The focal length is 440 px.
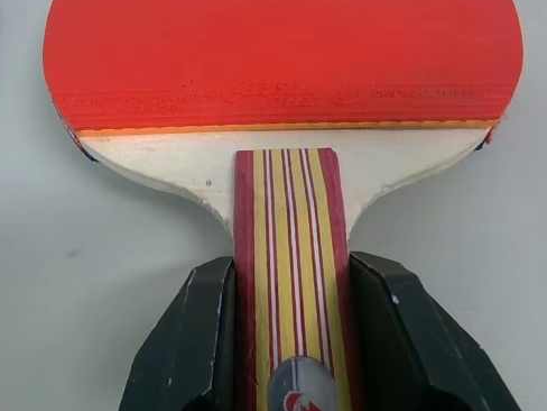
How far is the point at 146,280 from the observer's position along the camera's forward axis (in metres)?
0.119

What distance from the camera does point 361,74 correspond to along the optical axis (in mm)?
121

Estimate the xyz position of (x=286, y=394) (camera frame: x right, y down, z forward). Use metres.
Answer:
(0.002, 0.031, 0.073)

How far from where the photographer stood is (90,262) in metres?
0.121

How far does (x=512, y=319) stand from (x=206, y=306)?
86 mm

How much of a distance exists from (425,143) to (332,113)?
24mm

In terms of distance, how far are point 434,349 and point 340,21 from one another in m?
0.096

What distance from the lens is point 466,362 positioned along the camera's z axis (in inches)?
2.48

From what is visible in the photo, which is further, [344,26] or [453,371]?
[344,26]

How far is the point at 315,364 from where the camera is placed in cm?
7.7

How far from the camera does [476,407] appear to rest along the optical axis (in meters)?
0.058

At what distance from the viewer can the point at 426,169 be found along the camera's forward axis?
11.1 centimetres

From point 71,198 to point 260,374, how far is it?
3.37 inches

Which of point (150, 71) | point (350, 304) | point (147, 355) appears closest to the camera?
point (147, 355)

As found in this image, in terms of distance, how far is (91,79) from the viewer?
4.62 inches

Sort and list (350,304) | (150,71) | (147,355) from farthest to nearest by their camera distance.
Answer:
(150,71) > (350,304) > (147,355)

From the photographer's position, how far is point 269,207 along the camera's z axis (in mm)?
95

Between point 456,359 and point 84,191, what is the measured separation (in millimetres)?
110

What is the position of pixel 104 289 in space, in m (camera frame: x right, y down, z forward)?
(-0.046, 0.023, 0.118)

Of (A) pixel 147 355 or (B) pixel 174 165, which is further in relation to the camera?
(B) pixel 174 165

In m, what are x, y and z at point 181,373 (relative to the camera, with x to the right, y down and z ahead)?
(-0.013, 0.023, 0.059)

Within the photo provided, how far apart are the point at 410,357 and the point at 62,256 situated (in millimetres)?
100

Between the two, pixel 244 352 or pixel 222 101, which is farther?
pixel 222 101
